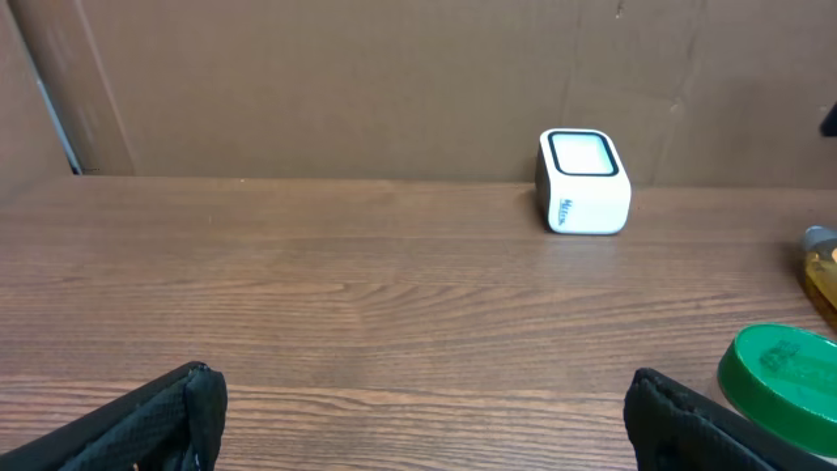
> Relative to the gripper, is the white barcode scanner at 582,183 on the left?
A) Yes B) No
B
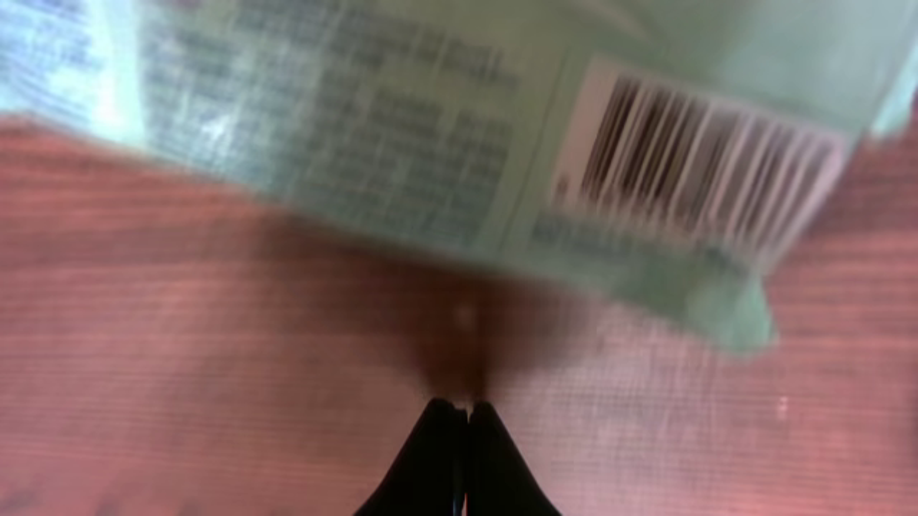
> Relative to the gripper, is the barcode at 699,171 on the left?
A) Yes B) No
B
